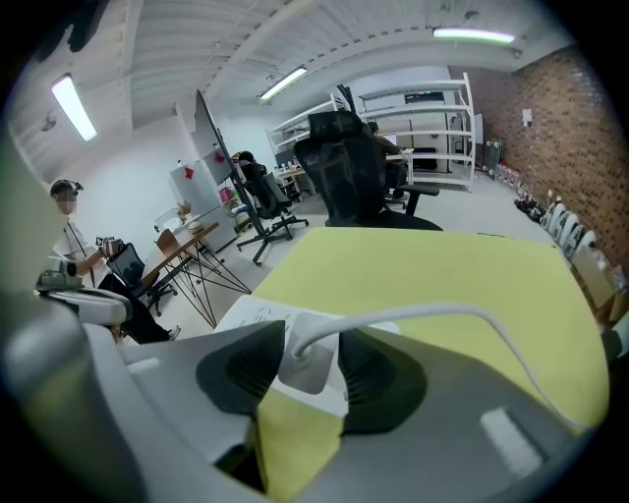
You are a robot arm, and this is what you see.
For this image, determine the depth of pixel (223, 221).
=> 232.3 cm.
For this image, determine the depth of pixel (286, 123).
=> 274.1 cm.
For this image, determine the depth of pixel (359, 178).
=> 77.5 cm.
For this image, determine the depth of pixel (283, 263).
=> 30.5 cm.
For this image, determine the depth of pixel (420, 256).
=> 21.4 cm.
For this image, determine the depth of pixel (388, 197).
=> 203.8 cm.
